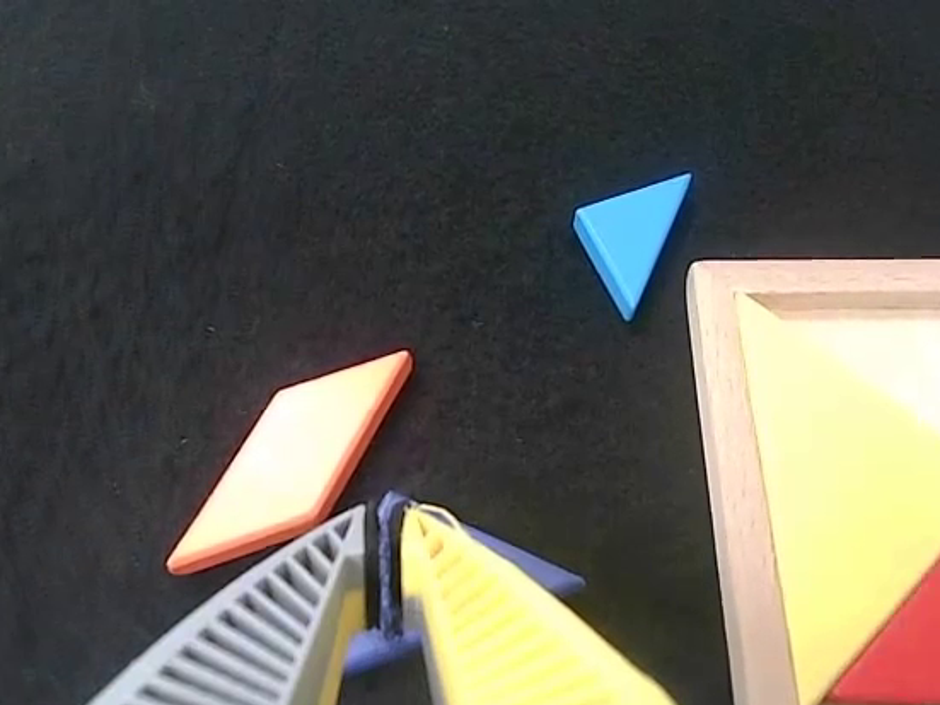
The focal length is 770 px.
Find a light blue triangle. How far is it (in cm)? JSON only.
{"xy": [635, 239], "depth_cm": 20.4}
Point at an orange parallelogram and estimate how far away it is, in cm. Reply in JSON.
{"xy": [294, 458], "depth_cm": 18.6}
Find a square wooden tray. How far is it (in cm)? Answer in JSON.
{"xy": [717, 495], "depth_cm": 17.3}
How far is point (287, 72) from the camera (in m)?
0.252
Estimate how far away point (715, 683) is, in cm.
16.0
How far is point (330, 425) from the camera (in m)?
0.188
